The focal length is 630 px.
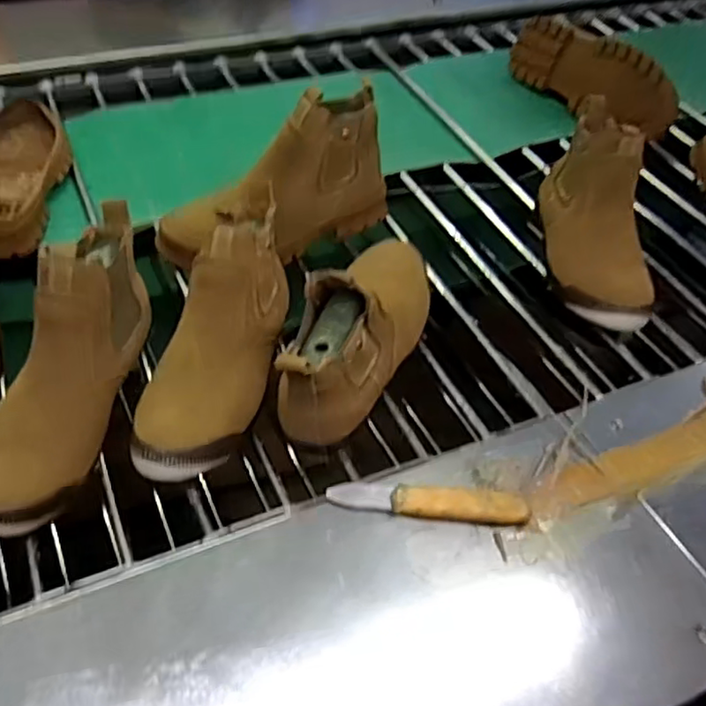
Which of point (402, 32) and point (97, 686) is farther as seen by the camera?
point (402, 32)

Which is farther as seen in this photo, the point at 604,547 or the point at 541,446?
the point at 541,446

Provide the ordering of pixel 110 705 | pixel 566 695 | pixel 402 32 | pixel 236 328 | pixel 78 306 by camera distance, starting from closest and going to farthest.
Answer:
1. pixel 110 705
2. pixel 566 695
3. pixel 78 306
4. pixel 236 328
5. pixel 402 32

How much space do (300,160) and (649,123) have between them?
0.560 m

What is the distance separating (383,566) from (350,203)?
446 millimetres

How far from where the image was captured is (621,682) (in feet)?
1.464

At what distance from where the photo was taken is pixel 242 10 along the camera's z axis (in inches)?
46.52

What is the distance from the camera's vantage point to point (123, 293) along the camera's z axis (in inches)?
21.91

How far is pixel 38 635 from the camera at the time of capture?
1.320 ft

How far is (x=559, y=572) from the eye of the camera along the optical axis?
0.497 meters

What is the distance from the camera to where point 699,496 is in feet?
1.910

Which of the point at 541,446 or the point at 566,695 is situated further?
the point at 541,446

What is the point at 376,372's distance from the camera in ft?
1.954

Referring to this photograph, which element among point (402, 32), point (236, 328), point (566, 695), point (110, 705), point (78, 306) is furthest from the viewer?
point (402, 32)

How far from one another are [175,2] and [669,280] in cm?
94.5

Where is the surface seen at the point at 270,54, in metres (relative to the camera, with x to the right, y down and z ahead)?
(-0.144, -0.494, 1.090)

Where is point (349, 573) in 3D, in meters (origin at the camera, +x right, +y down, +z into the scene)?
(-0.005, 0.169, 0.475)

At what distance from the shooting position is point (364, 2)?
4.120 feet

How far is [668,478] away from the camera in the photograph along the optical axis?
58.0 centimetres

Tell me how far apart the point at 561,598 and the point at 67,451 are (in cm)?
40.3

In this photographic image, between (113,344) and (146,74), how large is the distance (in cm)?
63.8

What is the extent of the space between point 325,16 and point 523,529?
3.364 ft

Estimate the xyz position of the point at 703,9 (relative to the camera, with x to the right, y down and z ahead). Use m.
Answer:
(0.718, -0.707, 1.463)
